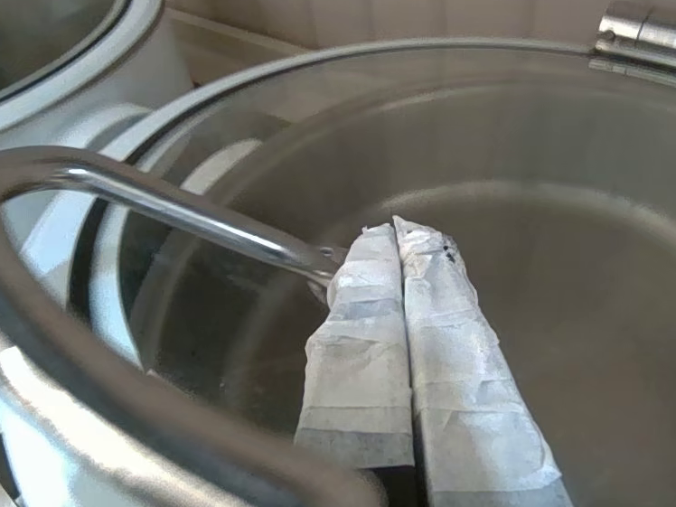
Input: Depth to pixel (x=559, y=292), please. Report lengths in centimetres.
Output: 30.6 cm.
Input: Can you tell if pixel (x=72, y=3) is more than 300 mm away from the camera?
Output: Yes.
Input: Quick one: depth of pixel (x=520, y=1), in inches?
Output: 15.6 in.
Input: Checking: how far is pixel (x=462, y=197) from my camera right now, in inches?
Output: 13.8 in.
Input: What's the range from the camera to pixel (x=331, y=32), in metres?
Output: 0.541 m.
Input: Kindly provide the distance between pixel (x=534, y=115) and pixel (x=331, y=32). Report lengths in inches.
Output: 10.6 in.
